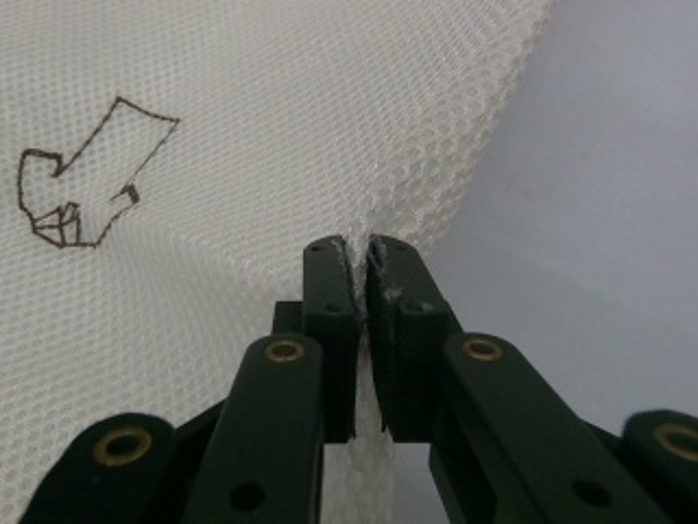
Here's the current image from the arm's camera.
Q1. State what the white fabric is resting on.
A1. The white fabric is resting on a plain, pale greyish surface.

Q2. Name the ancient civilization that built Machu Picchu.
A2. The Inca

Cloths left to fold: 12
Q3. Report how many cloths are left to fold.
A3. There are 12 cloths left to fold.

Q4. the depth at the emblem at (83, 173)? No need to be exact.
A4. 0.18 m

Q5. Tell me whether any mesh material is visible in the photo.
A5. Yes, there is.

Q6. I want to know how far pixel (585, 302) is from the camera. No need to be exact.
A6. 0.14 m

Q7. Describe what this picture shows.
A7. A black two-fingered gripper is pinching a white mesh cloth with a brown outline design on it, over a pale surface.

